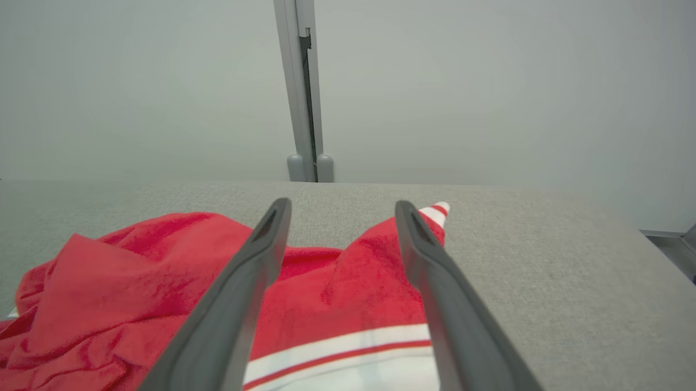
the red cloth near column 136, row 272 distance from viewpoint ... 159 millimetres
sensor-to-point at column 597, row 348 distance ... 180 millimetres
